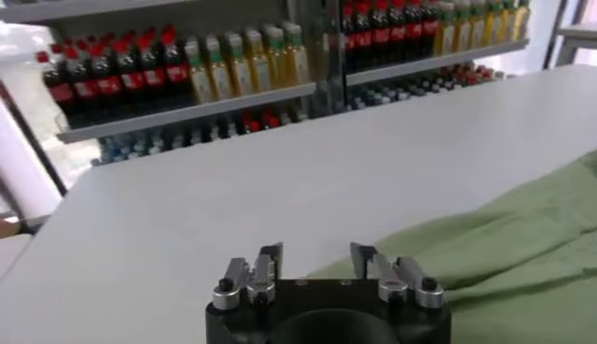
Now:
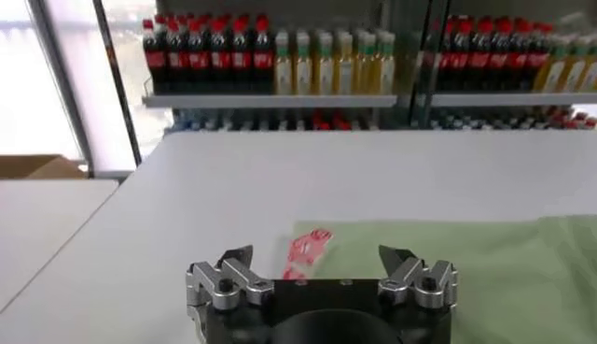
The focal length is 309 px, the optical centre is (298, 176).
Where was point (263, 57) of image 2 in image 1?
[176, 70]
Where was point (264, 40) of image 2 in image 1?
[173, 52]
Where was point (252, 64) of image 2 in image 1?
[167, 78]
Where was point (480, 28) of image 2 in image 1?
[376, 6]
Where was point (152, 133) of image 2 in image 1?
[79, 168]
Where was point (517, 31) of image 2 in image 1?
[409, 3]
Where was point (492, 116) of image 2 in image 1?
[408, 82]
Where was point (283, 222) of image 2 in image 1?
[205, 235]
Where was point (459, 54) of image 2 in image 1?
[363, 33]
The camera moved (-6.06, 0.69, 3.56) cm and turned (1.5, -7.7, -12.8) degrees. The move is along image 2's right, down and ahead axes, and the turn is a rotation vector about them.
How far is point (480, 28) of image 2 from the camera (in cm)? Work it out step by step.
In image 1: (376, 6)
Lens distortion: small
With the camera's turn undone = (376, 6) rotated by (-1.5, 7.7, 12.8) degrees = (457, 35)
Shift in x = 457 - 480 = -23 px
Pixels from centre = 457 - 298 = 159 px
Depth = (focal length * move right - pixels from centre * move ahead) / shift = (309 * (-6.06) - 159 * 3.56) / (-23) = (-1872.54 - 566.04) / (-23) = -2438.58 / (-23) = 106.0 cm
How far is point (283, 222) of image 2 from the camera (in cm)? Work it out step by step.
In image 1: (205, 235)
Lens distortion: small
With the camera's turn undone = (205, 235) rotated by (-1.5, 7.7, 12.8) degrees = (237, 224)
Shift in x = 237 - 283 = -46 px
Pixels from centre = 237 - 298 = -61 px
Depth = (focal length * move right - pixels from centre * move ahead) / shift = (309 * (-6.06) - (-61) * 3.56) / (-46) = (-1872.54 - (-217.16)) / (-46) = -1655.38 / (-46) = 36.0 cm
